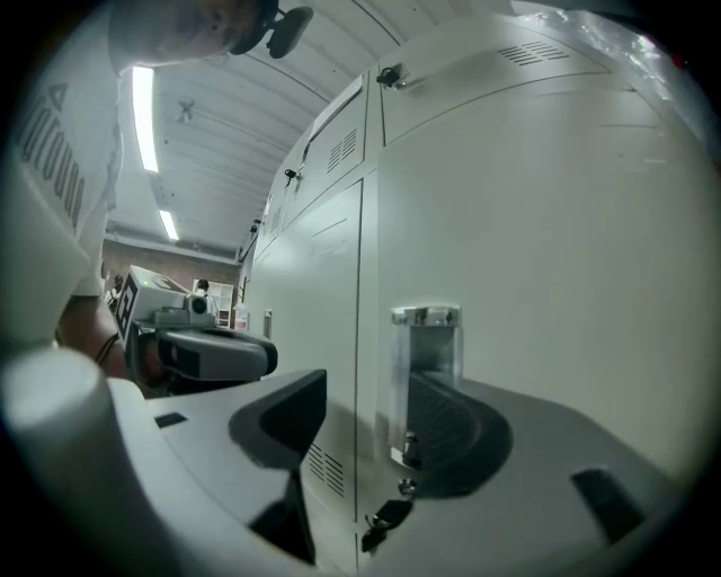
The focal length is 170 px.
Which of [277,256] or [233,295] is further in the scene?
[233,295]

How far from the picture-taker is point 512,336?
67 millimetres

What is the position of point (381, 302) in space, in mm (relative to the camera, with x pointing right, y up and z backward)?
(12, -12, -127)

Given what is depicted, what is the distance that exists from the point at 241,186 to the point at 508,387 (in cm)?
293.7

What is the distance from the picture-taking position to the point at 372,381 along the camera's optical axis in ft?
0.40

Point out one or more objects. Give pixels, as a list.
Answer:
- key (388, 515)

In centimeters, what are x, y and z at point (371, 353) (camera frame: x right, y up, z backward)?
(0.4, -5.2, -12.7)

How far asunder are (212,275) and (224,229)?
4.938 ft

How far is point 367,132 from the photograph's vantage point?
0.615 feet

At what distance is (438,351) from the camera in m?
0.09

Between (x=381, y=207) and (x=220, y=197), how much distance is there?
321.2cm

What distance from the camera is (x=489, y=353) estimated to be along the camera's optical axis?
0.237 feet

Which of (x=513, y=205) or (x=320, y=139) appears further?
(x=320, y=139)

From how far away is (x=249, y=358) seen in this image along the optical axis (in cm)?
9.9

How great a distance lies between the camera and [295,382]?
2.78 inches

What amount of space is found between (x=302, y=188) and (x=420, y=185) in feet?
0.96

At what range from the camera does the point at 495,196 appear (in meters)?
0.08

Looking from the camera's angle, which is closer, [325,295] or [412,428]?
[412,428]
